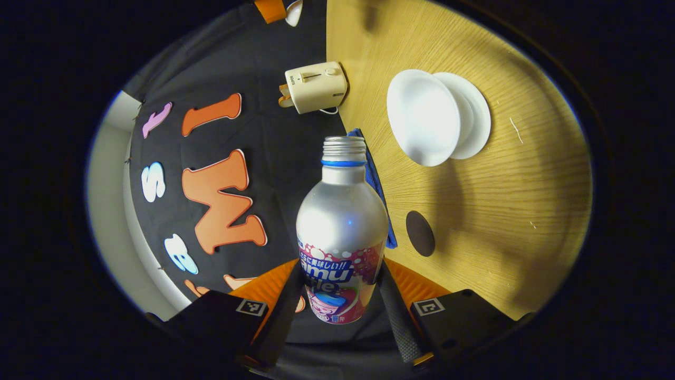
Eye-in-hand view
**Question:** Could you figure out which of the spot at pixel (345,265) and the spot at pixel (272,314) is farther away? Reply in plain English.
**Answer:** In this photo, of the spot at pixel (345,265) and the spot at pixel (272,314), the more distant one is the spot at pixel (345,265).

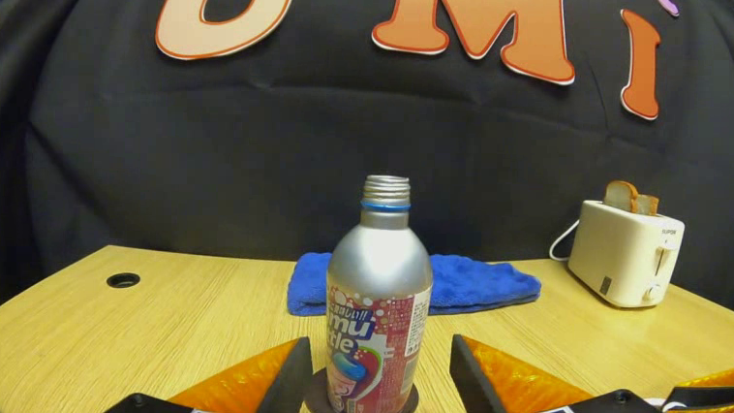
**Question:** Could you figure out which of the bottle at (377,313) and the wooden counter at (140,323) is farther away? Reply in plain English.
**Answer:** In this photo, of the bottle at (377,313) and the wooden counter at (140,323), the more distant one is the wooden counter.

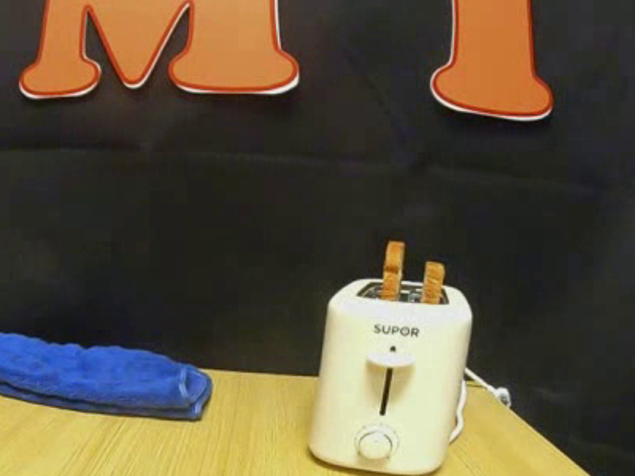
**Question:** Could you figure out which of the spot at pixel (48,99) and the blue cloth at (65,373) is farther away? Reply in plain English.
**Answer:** In this photo, of the spot at pixel (48,99) and the blue cloth at (65,373), the more distant one is the spot at pixel (48,99).

